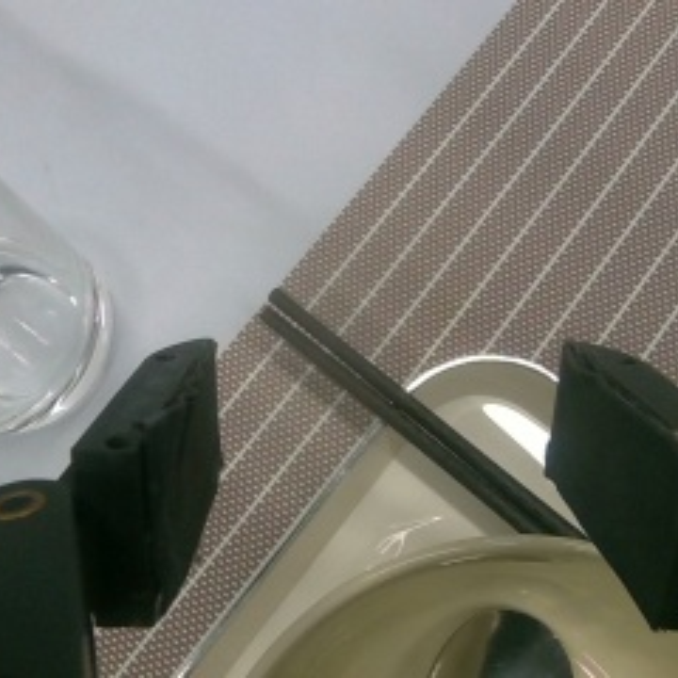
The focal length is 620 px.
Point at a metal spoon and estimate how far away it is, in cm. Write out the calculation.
Location: (504, 645)
Edges: (444, 644), (560, 644)
Span in pixels = 560 − 444 = 116 px
Real span ≈ 2.8 cm
Depth = focal length × real span ÷ span in pixels = 620 × 2.8 ÷ 116 = 15.0 cm
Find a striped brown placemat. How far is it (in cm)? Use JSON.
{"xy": [648, 190], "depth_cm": 19.5}
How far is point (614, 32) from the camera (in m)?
0.209
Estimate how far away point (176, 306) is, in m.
0.198
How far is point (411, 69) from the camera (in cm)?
21.2
